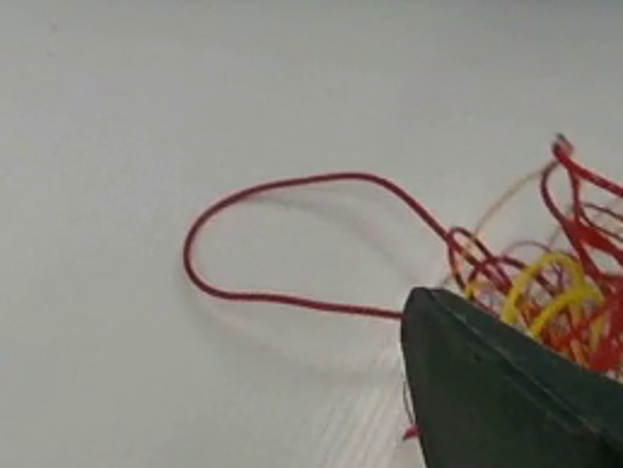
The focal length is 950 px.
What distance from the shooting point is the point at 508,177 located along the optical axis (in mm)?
436

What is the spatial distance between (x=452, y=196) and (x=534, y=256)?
44mm

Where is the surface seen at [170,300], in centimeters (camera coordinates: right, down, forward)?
(-6.2, 2.9, 40.9)

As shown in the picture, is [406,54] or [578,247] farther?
[406,54]

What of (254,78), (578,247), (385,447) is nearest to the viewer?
(385,447)

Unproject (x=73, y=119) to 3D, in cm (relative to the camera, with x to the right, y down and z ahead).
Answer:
(-11.9, -5.7, 46.0)

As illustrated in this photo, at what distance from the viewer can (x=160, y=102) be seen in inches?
18.25

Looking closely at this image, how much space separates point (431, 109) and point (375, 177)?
47 mm

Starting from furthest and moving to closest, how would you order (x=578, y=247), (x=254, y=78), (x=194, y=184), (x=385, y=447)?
(x=254, y=78), (x=194, y=184), (x=578, y=247), (x=385, y=447)

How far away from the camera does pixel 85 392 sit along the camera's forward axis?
15.28 inches

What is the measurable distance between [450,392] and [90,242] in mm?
315

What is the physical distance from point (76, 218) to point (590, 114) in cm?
24.2

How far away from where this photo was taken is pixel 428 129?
450mm

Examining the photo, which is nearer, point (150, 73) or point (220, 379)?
point (220, 379)

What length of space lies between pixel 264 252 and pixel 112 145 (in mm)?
96

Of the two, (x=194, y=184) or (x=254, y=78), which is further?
(x=254, y=78)

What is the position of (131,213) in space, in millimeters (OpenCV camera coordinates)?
(-83, -10, 431)

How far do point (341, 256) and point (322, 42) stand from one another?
0.405ft

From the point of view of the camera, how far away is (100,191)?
438mm

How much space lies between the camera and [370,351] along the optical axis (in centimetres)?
39.6

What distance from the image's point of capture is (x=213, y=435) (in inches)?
14.90

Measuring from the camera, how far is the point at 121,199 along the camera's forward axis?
435 millimetres

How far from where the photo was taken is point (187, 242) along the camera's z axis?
42.2cm
